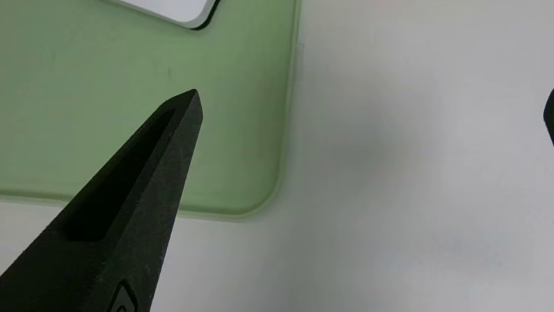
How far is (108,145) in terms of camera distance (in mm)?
383

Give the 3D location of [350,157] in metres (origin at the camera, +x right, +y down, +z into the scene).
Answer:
(0.054, 0.001, 0.327)

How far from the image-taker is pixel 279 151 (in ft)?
1.119

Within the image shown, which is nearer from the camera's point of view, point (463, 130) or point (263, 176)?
point (463, 130)

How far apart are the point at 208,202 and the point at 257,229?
0.044 metres

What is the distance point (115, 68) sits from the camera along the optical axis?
15.49 inches

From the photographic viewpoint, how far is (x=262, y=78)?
0.355 m

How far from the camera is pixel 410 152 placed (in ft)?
1.034

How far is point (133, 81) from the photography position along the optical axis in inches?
15.21

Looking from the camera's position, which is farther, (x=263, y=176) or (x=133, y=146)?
(x=263, y=176)

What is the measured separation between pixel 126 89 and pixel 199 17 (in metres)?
0.088

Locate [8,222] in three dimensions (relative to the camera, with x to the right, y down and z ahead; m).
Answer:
(-0.216, 0.053, 0.399)

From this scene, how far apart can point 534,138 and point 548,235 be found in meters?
0.066

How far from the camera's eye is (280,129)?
0.345m

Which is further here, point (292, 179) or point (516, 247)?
point (292, 179)

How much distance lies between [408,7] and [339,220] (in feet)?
0.559

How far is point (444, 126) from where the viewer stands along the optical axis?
0.311m

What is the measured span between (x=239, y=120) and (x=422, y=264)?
0.562ft

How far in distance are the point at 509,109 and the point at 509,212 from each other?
2.84 inches

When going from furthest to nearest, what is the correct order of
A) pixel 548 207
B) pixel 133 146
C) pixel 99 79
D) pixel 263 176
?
pixel 99 79, pixel 263 176, pixel 548 207, pixel 133 146

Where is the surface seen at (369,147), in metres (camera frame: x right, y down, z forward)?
(0.068, -0.006, 0.325)

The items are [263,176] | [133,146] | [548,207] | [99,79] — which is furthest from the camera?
[99,79]

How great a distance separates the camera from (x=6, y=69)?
1.394ft
